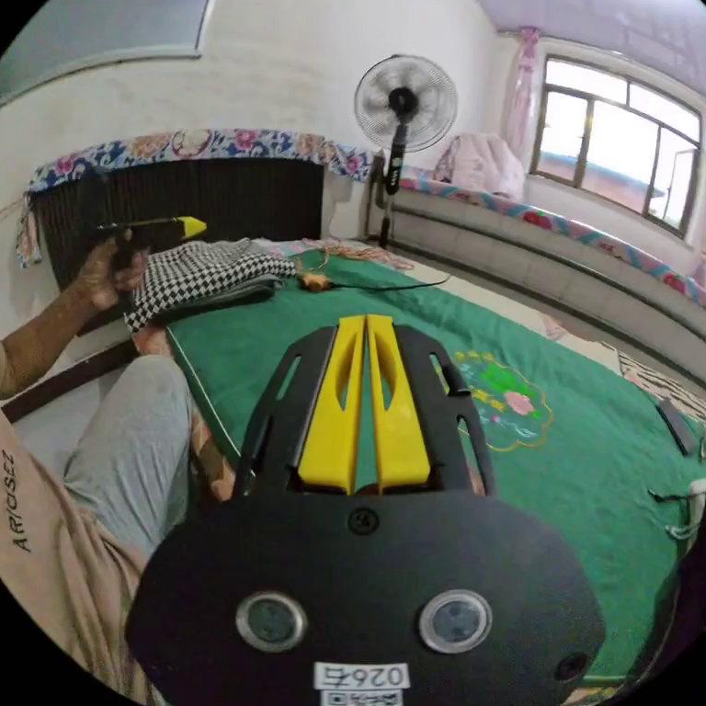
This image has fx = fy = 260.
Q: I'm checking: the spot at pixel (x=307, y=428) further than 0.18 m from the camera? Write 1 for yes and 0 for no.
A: 0
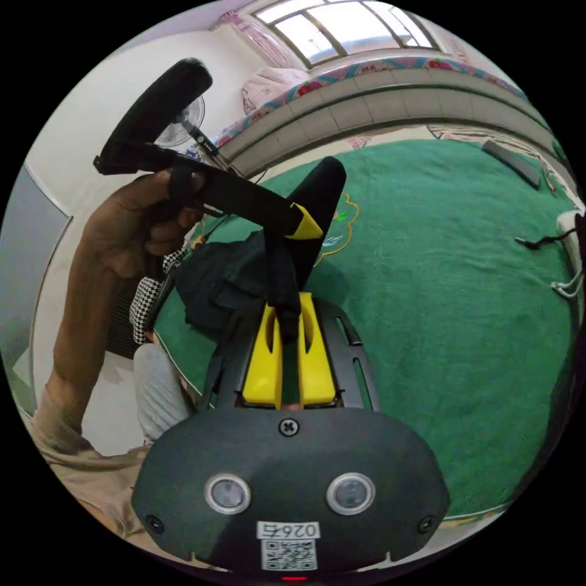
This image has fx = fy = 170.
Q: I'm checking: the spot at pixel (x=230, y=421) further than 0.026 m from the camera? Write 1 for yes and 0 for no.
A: 1
